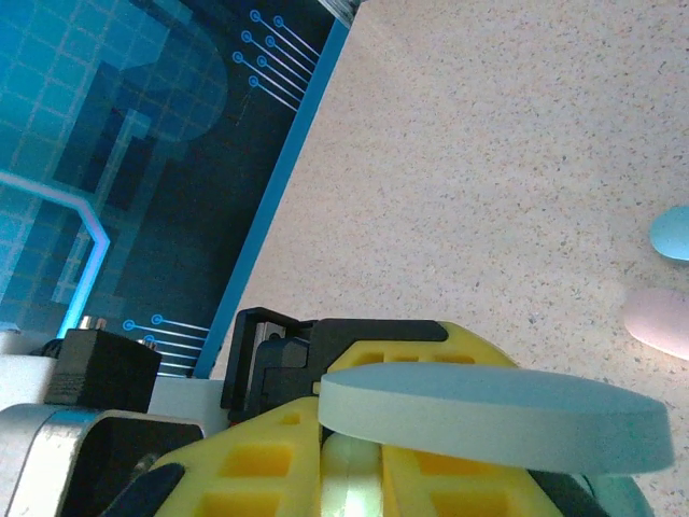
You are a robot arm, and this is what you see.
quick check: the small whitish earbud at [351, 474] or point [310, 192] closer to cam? small whitish earbud at [351, 474]
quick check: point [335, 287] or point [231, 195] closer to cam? point [335, 287]
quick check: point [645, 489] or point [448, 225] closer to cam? point [645, 489]
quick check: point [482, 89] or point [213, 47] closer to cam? point [482, 89]
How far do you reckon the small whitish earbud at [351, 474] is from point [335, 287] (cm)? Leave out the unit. 46.3
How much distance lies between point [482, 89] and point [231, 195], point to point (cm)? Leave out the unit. 44.3
